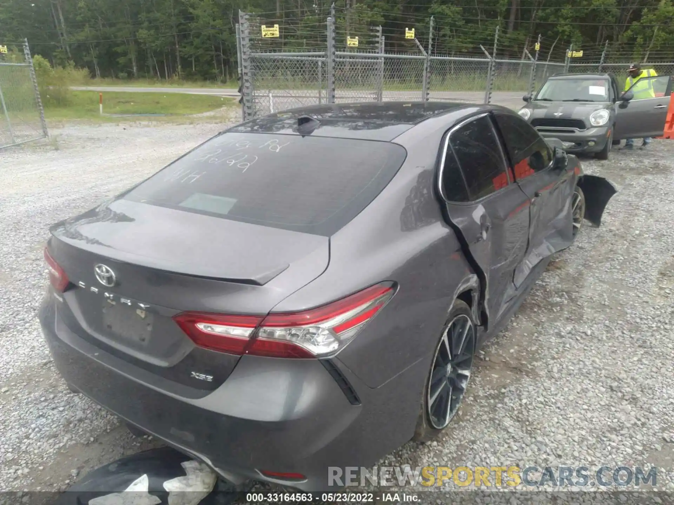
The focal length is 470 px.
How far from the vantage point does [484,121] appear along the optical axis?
10.2 ft

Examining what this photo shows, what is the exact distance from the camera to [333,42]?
7711 mm

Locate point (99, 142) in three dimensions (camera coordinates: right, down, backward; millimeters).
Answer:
(-6385, -2954, -12773)

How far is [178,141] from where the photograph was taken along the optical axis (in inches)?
508

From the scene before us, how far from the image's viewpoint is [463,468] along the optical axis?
2.35 m

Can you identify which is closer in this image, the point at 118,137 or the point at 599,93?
the point at 599,93

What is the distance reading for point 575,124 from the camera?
8.95 m

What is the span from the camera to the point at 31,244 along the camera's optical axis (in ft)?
17.0

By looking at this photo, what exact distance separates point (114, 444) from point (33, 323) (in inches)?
66.4

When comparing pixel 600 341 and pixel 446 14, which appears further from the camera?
pixel 446 14

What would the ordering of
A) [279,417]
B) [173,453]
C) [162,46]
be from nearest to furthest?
1. [279,417]
2. [173,453]
3. [162,46]

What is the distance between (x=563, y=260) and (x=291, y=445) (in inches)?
161

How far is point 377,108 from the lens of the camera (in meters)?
3.11

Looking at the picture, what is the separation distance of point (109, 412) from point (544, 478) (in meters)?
2.05

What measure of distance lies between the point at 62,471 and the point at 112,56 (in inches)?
2699

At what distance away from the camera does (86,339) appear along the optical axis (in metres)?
2.09

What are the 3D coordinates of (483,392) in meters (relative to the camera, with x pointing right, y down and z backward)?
(0.89, 0.85, -2.88)

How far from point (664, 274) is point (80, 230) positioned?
4889 millimetres

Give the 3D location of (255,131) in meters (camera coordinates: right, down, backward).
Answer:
(-0.50, -0.74, -2.91)

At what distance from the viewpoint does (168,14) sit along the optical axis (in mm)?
53562

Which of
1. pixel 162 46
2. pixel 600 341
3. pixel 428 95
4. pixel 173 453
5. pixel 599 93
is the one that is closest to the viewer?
pixel 173 453

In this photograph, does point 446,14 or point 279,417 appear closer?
point 279,417

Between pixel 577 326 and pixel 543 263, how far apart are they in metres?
0.58
